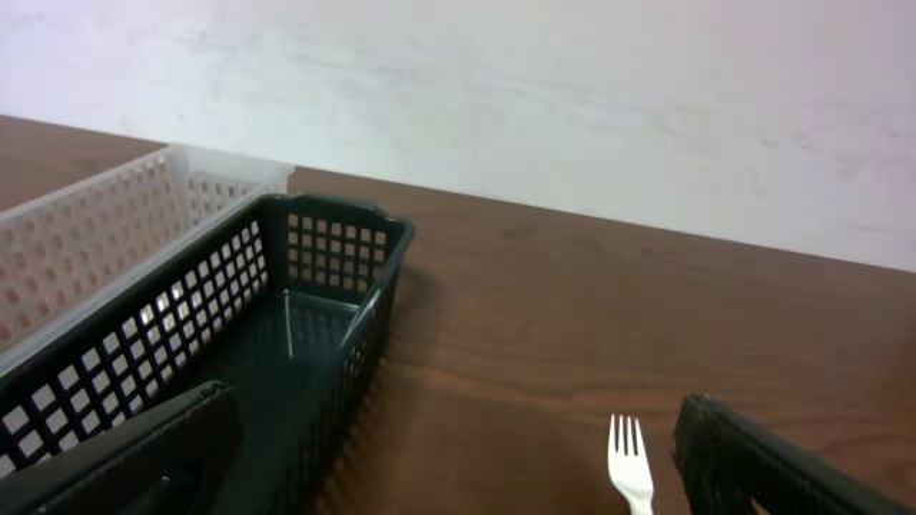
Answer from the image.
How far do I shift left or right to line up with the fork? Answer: 4.3 inches right
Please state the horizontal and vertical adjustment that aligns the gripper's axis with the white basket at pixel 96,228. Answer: 10.8 inches left, then 2.2 inches down
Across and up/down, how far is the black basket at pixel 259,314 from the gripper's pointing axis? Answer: 6.0 inches left, then 4.7 inches down
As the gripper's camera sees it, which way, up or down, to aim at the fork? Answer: down
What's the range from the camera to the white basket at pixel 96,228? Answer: ~13.8 inches
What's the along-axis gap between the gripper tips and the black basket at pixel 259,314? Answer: ~9.3 inches
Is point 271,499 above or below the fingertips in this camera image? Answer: below
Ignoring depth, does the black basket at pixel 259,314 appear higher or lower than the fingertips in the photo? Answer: higher
